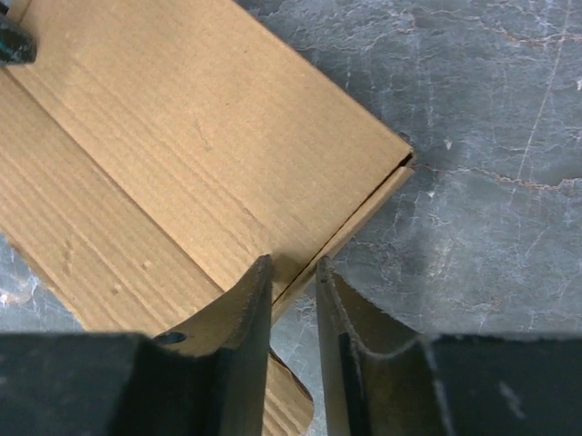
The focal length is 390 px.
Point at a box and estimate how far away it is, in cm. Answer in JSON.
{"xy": [164, 154], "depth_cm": 15.9}
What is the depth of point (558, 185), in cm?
16.9
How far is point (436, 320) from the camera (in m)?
0.18
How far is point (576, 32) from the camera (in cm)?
16.5
